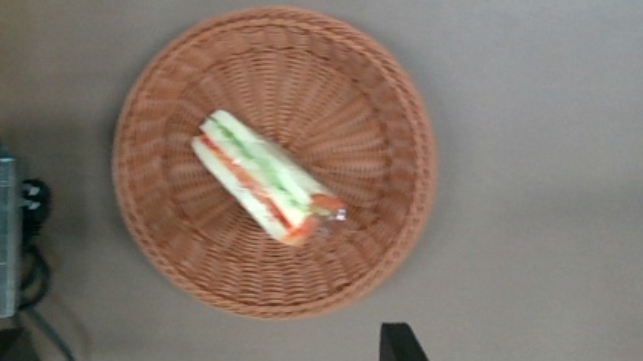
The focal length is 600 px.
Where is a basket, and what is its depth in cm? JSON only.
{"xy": [296, 72], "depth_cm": 56.9}
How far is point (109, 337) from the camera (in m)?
0.64
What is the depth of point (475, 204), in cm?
59.5
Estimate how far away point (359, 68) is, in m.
0.55
